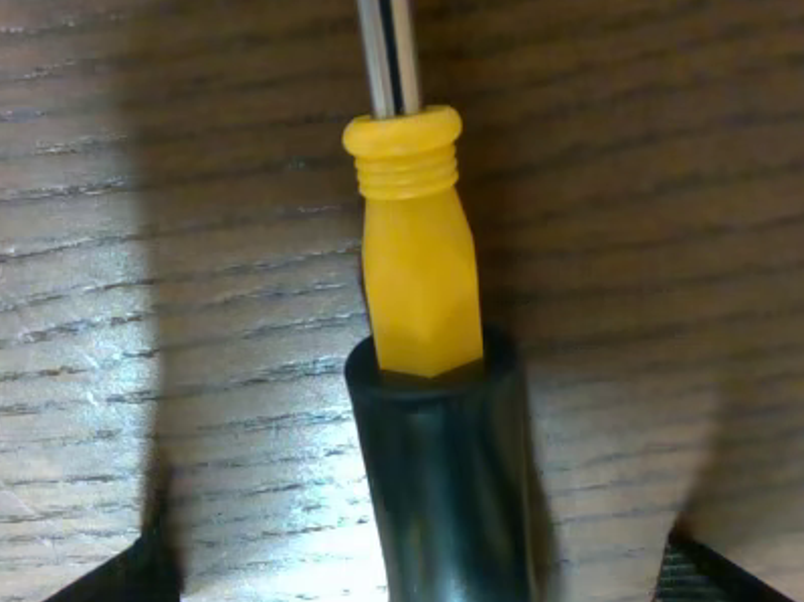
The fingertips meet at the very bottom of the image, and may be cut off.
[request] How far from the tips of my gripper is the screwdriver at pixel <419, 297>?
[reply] The screwdriver at pixel <419, 297> is 5.3 centimetres away.
